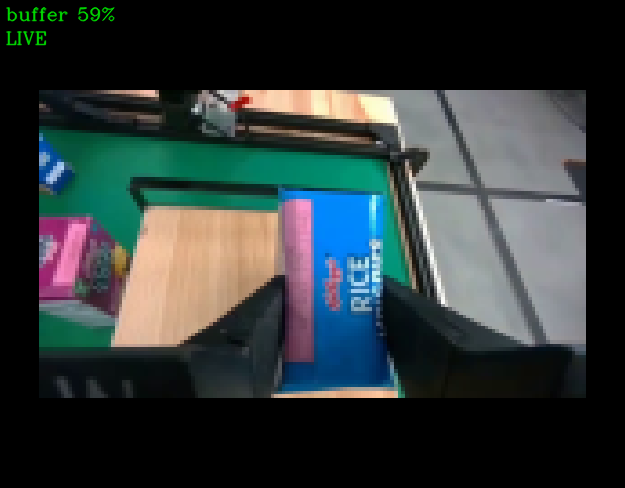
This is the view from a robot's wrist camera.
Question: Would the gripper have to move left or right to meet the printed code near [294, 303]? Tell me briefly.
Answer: Left, I think.

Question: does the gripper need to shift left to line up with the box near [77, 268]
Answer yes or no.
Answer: Yes

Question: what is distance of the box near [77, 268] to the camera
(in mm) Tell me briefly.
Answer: Around 223 mm.

